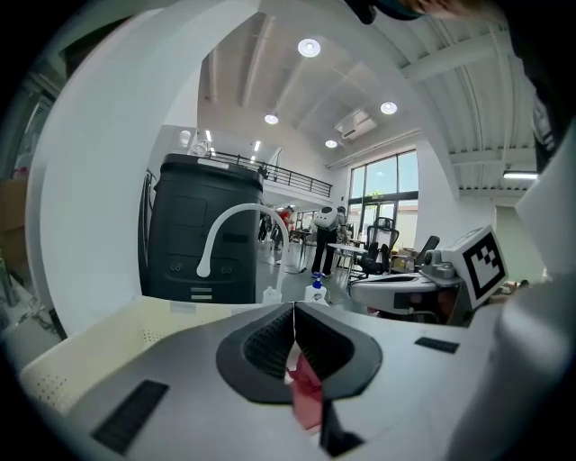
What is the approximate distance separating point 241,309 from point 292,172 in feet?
20.25

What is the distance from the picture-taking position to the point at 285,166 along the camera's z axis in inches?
222.91

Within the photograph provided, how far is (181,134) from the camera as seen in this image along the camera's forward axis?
48.36 inches

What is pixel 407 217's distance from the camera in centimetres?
379.0

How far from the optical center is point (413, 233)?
3.53 metres

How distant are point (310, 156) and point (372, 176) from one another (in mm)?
2947

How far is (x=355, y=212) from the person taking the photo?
5785mm

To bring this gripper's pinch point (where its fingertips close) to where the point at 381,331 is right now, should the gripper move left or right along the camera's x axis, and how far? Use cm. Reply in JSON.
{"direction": "right", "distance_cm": 3.9}

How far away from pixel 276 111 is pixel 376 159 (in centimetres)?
452.1

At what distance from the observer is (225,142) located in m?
4.63

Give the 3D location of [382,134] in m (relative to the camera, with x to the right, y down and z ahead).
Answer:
(3.407, -3.642, 3.769)

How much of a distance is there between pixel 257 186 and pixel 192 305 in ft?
1.87

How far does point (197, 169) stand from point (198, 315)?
1.774 ft

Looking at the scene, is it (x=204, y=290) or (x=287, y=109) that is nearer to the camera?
(x=204, y=290)

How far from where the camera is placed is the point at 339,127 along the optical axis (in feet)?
14.62

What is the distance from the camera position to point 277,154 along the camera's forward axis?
542.1 centimetres

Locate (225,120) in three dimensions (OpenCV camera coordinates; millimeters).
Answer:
(-2549, -4464, 4134)

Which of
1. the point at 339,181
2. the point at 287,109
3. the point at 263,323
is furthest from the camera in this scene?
the point at 339,181

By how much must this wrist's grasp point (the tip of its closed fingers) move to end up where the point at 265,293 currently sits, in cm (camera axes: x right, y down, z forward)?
(-8.1, 12.2, 26.0)

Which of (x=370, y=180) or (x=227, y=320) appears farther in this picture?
(x=370, y=180)

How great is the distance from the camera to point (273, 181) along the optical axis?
5.59 meters

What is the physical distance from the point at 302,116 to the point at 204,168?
5.97 meters

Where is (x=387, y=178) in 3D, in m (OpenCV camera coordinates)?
(3.837, -2.165, 4.494)

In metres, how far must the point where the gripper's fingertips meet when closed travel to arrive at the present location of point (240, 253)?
0.58

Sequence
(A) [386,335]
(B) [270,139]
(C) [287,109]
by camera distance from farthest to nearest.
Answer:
1. (B) [270,139]
2. (C) [287,109]
3. (A) [386,335]

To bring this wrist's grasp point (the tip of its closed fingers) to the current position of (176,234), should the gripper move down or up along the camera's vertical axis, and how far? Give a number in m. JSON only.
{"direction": "up", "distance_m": 0.048}
